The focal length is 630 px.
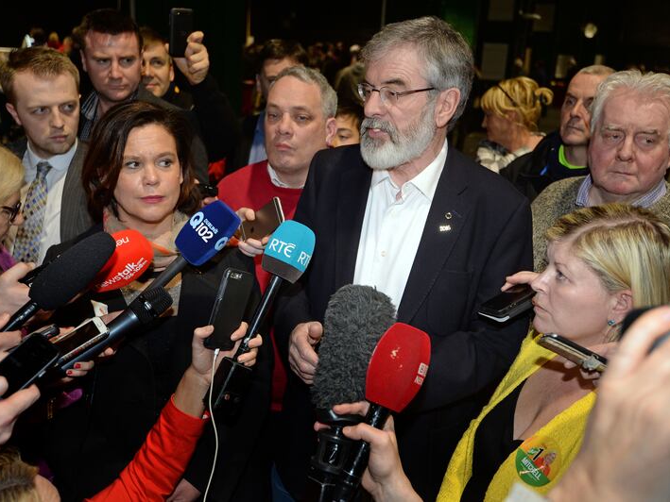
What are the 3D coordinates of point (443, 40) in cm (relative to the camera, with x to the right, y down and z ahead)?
(36, -70, 207)

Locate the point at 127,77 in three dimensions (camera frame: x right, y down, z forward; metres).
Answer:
(-1.14, -0.95, 3.44)

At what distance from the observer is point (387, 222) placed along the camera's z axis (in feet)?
6.86

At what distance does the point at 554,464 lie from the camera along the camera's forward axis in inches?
57.5

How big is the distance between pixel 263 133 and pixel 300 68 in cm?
87

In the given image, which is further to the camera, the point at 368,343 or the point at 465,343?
the point at 465,343

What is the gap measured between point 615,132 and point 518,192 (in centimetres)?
67

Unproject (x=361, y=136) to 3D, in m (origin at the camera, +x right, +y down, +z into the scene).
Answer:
(0.09, -0.40, 2.18)

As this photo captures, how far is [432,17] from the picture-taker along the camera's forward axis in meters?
2.14

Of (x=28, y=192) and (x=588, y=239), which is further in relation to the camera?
(x=28, y=192)

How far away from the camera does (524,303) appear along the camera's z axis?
175cm

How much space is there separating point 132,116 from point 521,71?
395 inches

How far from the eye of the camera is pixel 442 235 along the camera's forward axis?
1972mm

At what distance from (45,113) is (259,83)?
5.67ft

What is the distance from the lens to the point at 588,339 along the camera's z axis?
169 cm

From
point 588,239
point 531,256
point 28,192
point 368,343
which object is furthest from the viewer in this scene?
point 28,192

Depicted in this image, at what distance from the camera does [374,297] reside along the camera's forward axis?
1.48 m

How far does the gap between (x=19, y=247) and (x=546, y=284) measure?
7.63 feet

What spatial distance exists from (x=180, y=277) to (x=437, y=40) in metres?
1.18

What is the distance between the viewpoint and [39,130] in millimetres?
2905

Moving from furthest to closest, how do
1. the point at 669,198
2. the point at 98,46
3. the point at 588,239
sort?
the point at 98,46, the point at 669,198, the point at 588,239

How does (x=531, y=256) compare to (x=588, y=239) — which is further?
(x=531, y=256)

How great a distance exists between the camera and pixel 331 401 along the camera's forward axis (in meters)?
1.42
